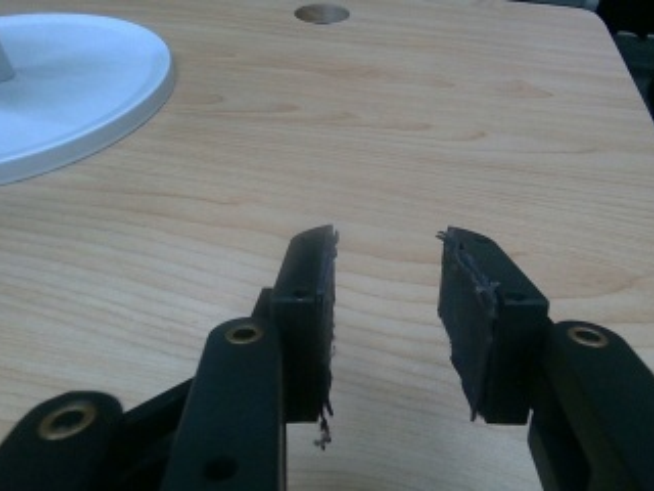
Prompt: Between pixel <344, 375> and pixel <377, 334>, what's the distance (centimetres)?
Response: 2.1 cm

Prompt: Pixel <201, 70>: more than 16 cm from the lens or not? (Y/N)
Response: Y

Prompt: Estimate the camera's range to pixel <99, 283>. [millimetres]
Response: 188 mm

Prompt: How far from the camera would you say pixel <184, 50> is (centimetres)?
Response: 34.2 cm

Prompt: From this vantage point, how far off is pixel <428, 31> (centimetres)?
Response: 37.0 cm

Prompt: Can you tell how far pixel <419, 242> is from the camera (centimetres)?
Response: 20.2 cm

